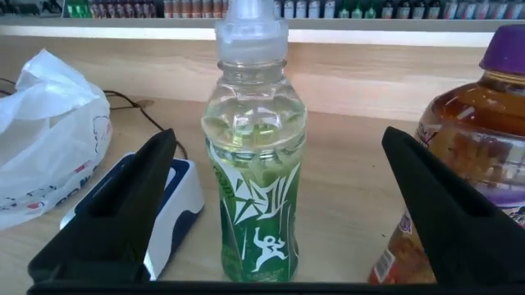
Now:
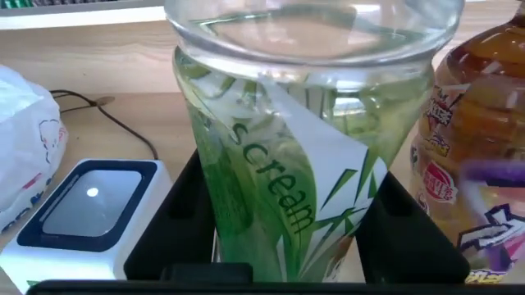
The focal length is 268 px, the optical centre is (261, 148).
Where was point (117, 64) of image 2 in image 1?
[161, 72]
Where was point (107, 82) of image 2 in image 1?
[149, 87]
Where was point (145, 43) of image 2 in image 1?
[188, 56]
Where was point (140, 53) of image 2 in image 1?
[182, 65]
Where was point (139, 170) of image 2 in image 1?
[173, 167]
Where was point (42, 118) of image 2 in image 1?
[96, 114]
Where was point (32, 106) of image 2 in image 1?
[90, 103]
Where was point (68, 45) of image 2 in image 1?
[122, 52]
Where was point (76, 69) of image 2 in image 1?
[126, 73]
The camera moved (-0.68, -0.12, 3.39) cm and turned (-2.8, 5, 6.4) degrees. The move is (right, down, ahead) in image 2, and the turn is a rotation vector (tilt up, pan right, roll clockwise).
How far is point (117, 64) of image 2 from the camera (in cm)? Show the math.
In image 1: (161, 72)
Lens distortion: small
Corrected for the turn = (161, 72) rotated by (2.8, -5, -6.4) degrees = (123, 68)
Disparity in x = 123 - 117 = 6 px, too small to triangulate
Estimated depth ≈ 50.3 cm
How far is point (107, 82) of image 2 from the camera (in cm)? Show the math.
In image 1: (149, 87)
Lens distortion: small
Corrected for the turn = (149, 87) rotated by (2.8, -5, -6.4) degrees = (112, 85)
Disparity in x = 112 - 107 = 5 px, too small to triangulate
Estimated depth ≈ 53.2 cm
